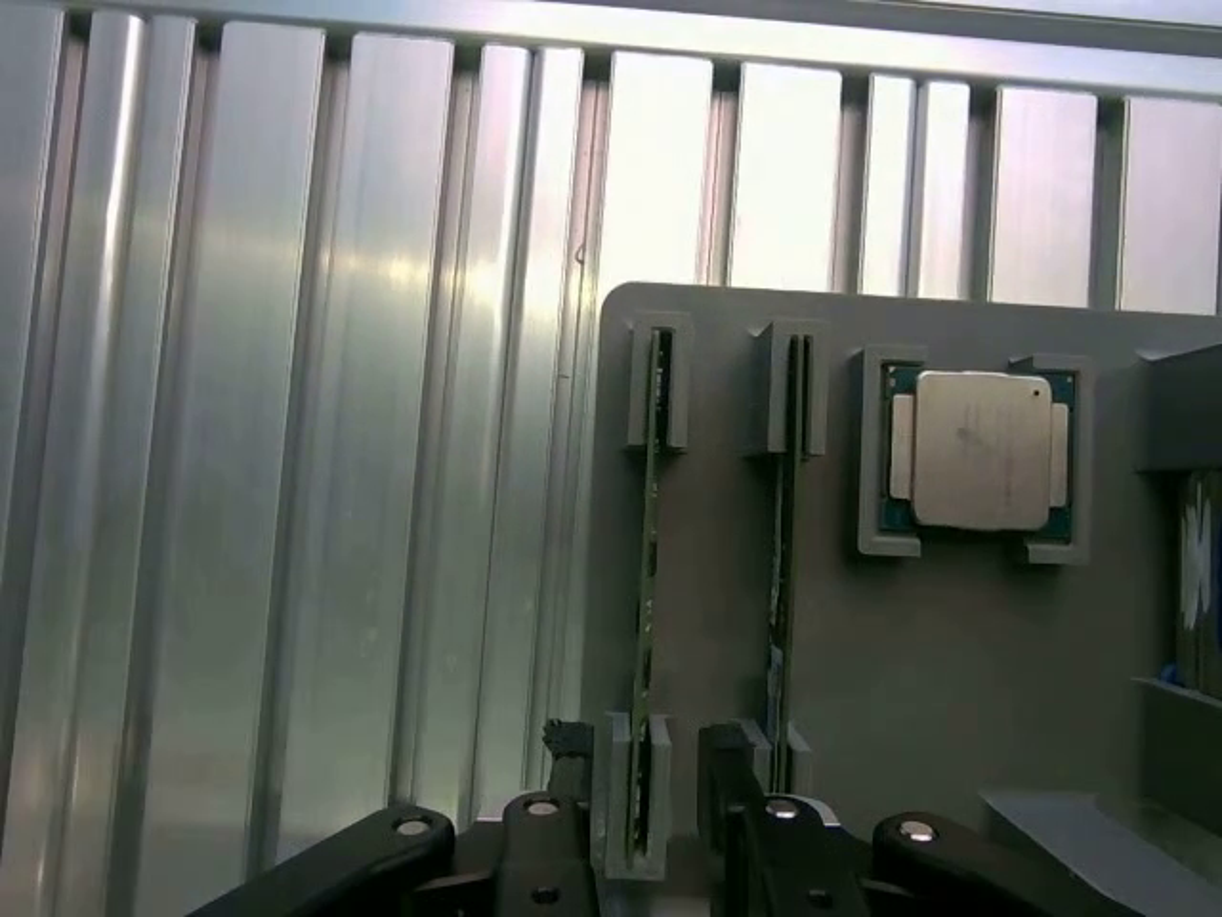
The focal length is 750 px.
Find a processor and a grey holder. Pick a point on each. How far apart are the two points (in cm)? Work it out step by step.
Processor: pixel (978, 449), depth ~ 20.3 cm
Grey holder: pixel (919, 650), depth ~ 21.4 cm
Difference in the image plane ~ 5.8 cm
Depth difference = 21.4 - 20.3 = 1.1 cm
Straight-line distance = sqrt(difference in the image plane**2 + depth difference**2) = sqrt(5.8**2 + 1.1**2) = 5.9 cm
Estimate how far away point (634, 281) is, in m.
0.221
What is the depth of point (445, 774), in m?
0.217
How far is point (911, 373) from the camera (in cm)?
20.7
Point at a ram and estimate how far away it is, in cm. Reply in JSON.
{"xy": [652, 554], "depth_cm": 20.3}
